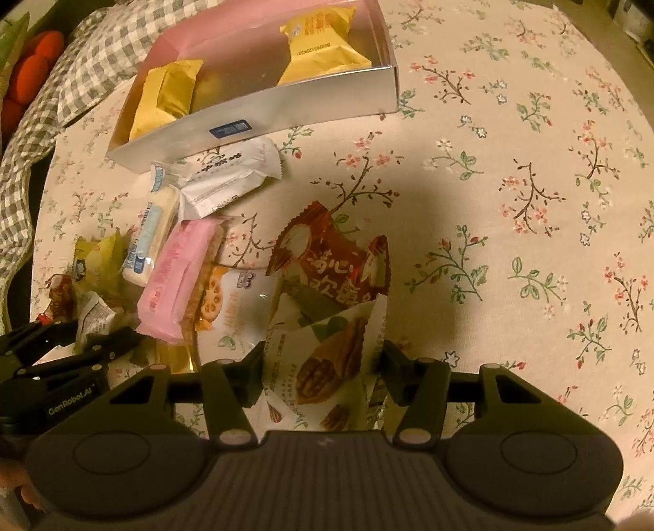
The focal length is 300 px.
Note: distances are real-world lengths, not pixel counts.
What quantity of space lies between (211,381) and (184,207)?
0.15m

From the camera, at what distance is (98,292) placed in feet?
0.68

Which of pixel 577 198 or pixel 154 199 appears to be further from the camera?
pixel 154 199

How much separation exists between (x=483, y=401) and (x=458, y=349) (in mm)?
99

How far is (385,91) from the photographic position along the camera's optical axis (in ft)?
0.56

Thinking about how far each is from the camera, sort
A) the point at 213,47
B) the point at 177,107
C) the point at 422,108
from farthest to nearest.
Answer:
1. the point at 213,47
2. the point at 177,107
3. the point at 422,108

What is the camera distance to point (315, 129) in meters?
0.20

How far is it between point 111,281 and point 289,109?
0.652 feet

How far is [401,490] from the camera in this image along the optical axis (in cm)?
4.1

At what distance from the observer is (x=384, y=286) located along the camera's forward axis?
147 millimetres

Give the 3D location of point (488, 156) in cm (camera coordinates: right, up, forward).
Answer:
(11.2, 8.3, 17.4)

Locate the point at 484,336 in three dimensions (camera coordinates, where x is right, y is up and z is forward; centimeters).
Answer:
(9.3, -3.4, 15.6)

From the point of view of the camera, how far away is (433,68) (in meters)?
0.20

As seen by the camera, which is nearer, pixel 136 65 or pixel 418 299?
pixel 418 299

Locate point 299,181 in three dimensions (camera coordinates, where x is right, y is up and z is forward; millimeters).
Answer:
(-17, 65, 200)

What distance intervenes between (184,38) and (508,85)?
36.2 centimetres

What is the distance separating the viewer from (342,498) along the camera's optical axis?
4.0 centimetres

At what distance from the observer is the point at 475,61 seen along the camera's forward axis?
0.19 m

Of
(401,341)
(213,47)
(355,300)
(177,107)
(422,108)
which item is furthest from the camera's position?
(213,47)

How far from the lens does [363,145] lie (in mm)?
194

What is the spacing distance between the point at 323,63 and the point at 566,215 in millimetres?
197

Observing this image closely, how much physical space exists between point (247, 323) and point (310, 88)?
6.10 inches

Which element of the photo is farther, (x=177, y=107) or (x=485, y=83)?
(x=177, y=107)
